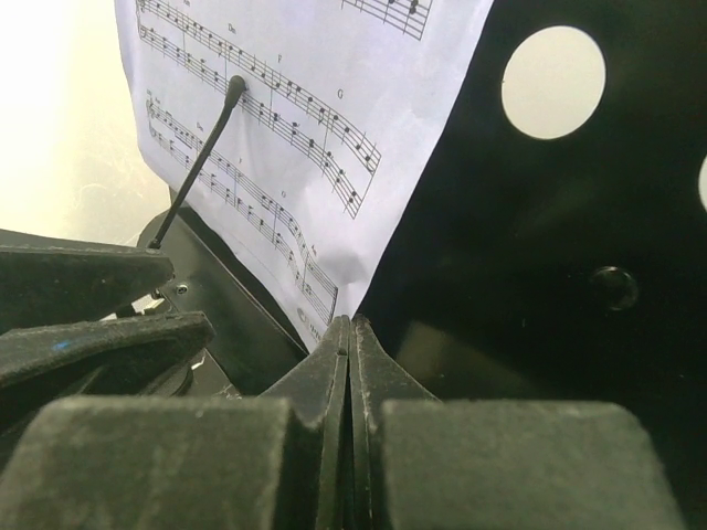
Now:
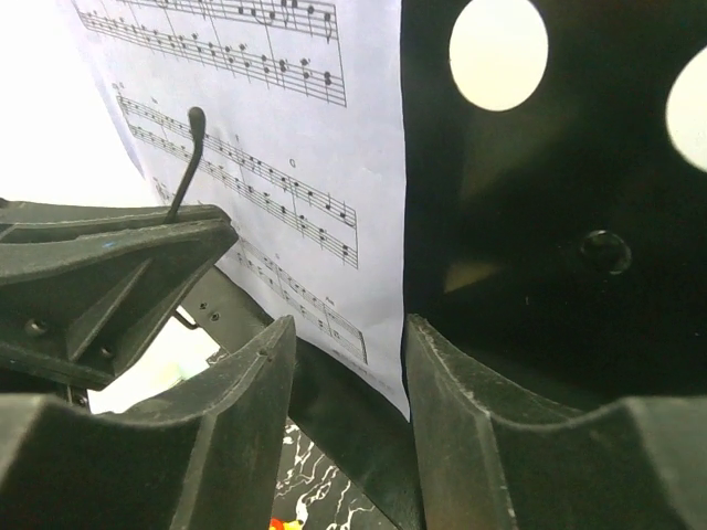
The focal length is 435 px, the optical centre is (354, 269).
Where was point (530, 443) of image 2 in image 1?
on the gripper
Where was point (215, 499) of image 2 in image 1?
on the gripper
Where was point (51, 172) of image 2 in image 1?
out of view
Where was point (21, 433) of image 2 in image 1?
on the gripper
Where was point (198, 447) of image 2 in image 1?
on the gripper
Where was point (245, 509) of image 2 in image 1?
on the gripper
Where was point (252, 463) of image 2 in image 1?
on the gripper
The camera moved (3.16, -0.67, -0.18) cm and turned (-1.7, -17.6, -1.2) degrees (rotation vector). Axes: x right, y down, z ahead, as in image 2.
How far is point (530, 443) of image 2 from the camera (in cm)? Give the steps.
In image 1: it moves with the camera, so can't triangulate
Depth by eye ≈ 4.6 cm
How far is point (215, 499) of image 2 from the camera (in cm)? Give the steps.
In image 1: it moves with the camera, so can't triangulate
Depth by eye ≈ 6.9 cm
